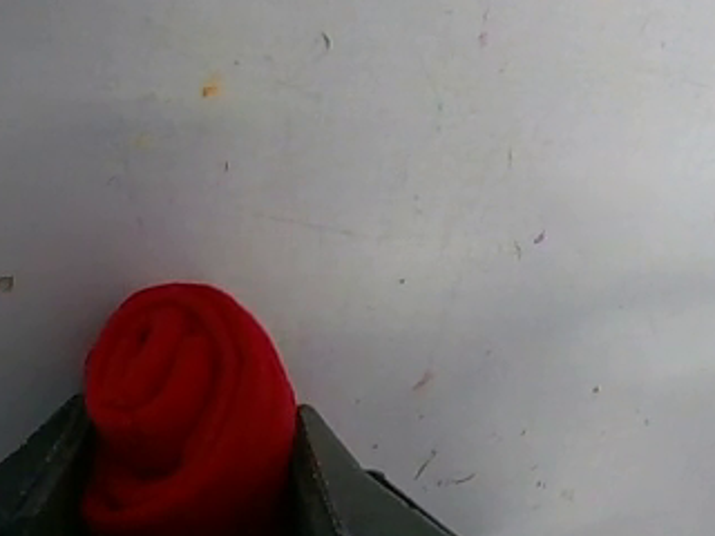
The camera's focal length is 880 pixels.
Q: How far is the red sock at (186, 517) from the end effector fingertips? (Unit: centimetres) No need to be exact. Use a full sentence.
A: Distance from the claw tips to the red sock at (186, 517) is estimated at 3 centimeters.
